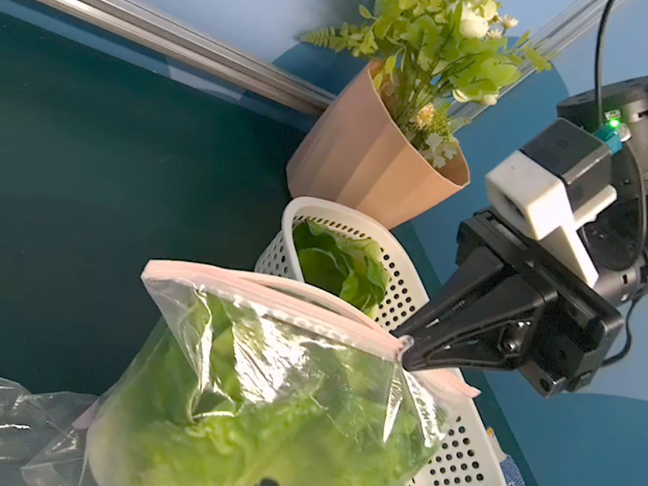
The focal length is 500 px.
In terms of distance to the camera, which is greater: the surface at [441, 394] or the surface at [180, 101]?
surface at [180, 101]
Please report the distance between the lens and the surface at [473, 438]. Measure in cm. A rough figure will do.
59
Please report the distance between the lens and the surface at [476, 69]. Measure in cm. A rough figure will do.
57
